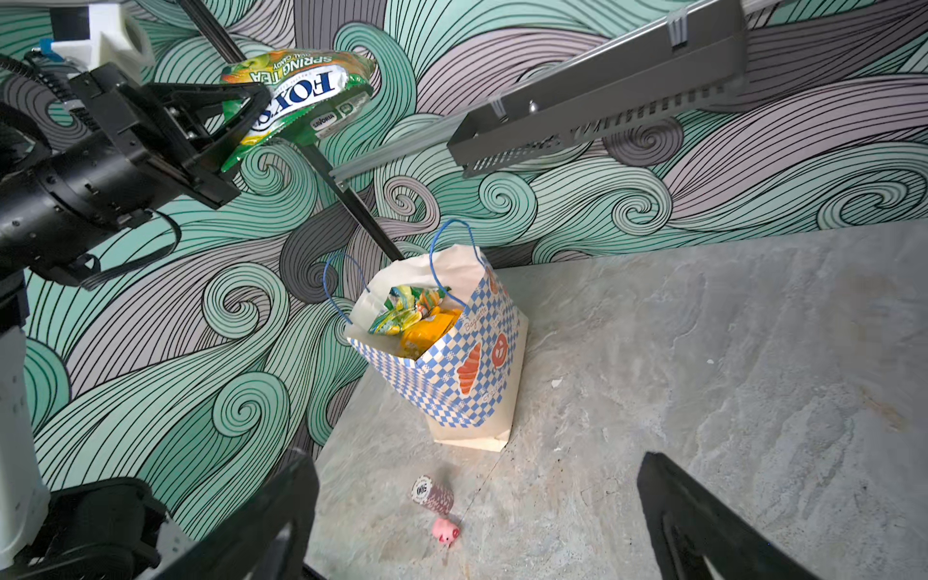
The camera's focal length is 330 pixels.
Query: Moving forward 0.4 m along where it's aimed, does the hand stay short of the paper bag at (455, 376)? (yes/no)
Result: no
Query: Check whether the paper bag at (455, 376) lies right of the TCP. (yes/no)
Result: no
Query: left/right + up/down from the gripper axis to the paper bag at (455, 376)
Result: left 0.027 m / down 0.228 m
